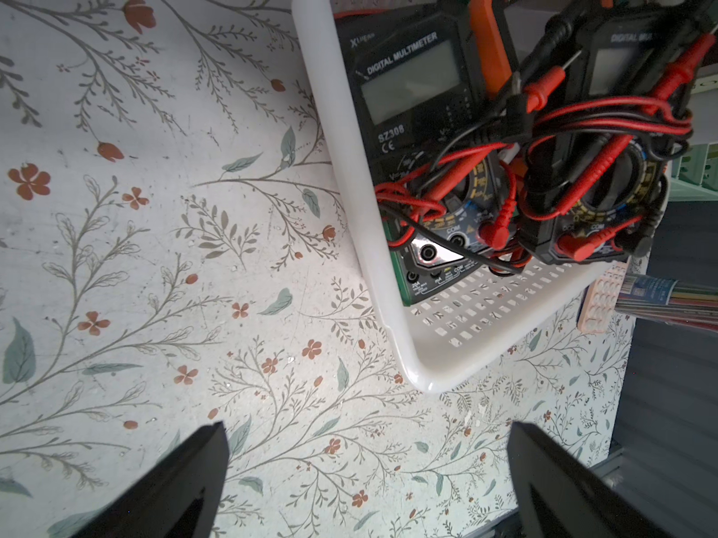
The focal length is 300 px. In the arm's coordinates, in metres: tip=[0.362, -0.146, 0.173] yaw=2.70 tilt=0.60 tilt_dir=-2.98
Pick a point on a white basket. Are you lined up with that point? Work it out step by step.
White basket: at (449, 333)
Where the gripper would land if lowered straight down: (262, 312)
Offset right in the image ≈ 0.120 m
Offset up in the image ≈ -0.014 m
Image right, in the arm's axes = (cos(yaw), sin(yaw)) = (cos(2.70), sin(2.70)) = (-0.904, 0.427)
Image up, in the arm's axes = (-sin(yaw), cos(yaw)) = (-0.427, -0.904)
Move = offset right × image right + offset up × image up = 0.120 × (-0.904, 0.427) + (-0.014) × (-0.427, -0.904) = (-0.103, 0.064) m
New position = tip + move = (0.362, -0.146) + (-0.103, 0.064) = (0.259, -0.082) m
Distance to move = √((-0.103)² + 0.064²) = 0.121 m
Lined up (within 0.02 m)? 0.121 ≥ 0.02, so no
